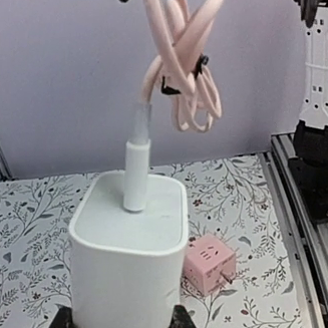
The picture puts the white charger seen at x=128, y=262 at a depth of 7.0 centimeters.
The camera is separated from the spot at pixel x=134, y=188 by 8.2 centimeters.
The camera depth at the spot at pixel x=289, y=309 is 42.9 centimeters.
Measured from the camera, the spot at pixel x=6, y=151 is 88.6 centimeters away.
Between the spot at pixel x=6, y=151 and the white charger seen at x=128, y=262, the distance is 92.5 centimeters.
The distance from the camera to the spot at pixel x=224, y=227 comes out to 59.2 centimeters.
